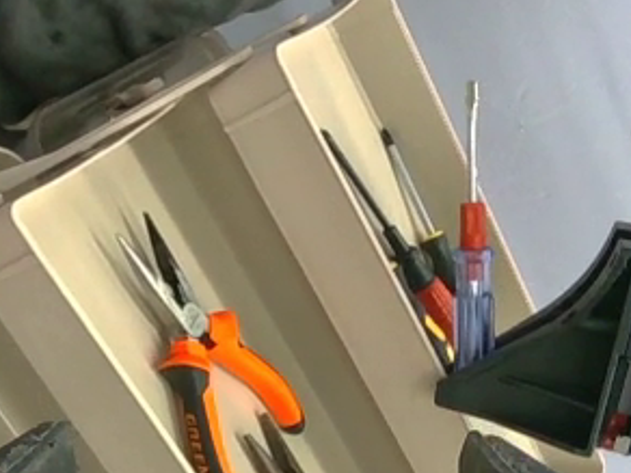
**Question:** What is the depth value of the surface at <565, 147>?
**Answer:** 77.5 centimeters from the camera.

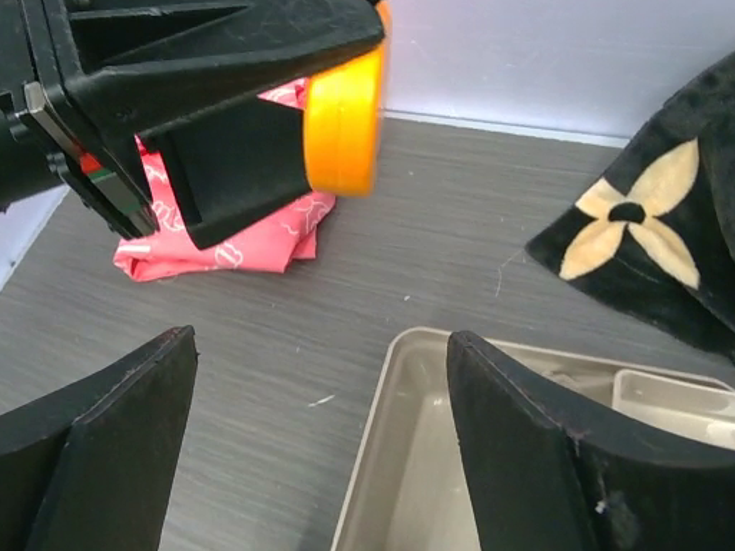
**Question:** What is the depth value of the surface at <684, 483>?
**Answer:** 5.3 centimeters from the camera.

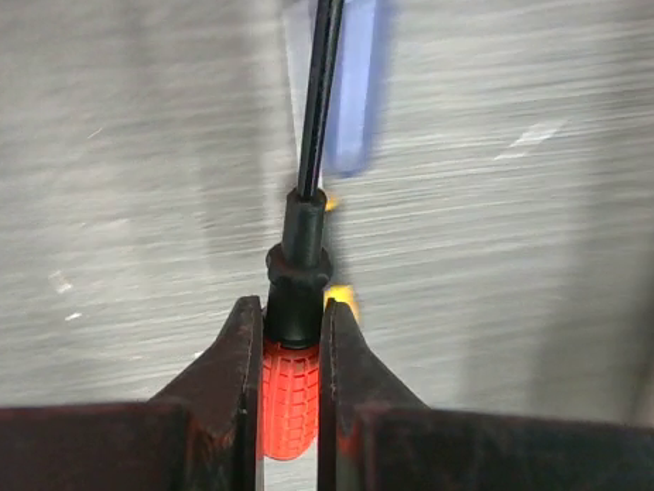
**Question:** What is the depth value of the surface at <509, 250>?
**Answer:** 23.7 centimeters from the camera.

